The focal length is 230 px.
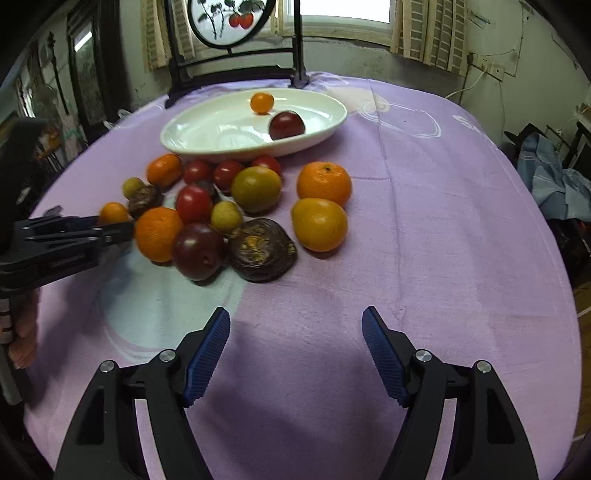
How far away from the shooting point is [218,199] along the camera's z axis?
0.626 feet

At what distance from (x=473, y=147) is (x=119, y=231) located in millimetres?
491

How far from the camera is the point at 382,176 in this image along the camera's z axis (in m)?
0.217

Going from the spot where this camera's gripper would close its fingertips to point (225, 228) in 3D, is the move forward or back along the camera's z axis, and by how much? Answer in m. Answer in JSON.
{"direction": "forward", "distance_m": 0.034}

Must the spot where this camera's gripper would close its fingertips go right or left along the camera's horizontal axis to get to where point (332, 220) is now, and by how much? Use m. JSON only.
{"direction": "right", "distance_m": 0.022}

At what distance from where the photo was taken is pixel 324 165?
17.1 cm

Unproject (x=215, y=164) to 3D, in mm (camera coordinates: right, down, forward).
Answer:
(-83, -88, 209)

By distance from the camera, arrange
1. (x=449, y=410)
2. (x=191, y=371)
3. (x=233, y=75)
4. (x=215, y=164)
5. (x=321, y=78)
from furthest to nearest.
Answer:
(x=321, y=78) > (x=233, y=75) > (x=215, y=164) > (x=449, y=410) > (x=191, y=371)

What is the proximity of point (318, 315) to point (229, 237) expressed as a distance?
0.251 ft

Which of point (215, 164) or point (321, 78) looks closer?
point (215, 164)

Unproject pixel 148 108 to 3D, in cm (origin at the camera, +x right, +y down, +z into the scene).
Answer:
(-41.0, -39.7, 43.6)

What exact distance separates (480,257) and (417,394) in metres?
0.160

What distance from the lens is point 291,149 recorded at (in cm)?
20.9

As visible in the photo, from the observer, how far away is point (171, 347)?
0.121m

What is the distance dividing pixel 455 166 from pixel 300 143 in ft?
0.678

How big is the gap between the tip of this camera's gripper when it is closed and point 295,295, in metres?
0.016

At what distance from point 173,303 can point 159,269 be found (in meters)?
0.036

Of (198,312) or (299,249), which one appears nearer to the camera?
(198,312)

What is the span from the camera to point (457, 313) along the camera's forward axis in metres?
0.126

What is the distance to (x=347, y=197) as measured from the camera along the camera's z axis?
174 mm

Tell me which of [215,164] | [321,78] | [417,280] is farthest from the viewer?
[321,78]

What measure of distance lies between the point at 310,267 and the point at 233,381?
0.295 feet

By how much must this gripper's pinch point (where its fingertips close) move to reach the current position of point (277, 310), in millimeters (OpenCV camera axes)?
(-13, 0, 8)

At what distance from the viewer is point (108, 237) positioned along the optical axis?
0.138m

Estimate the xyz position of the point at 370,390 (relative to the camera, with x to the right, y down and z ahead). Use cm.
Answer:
(4.1, 7.7, 10.5)

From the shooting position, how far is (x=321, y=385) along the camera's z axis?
109mm
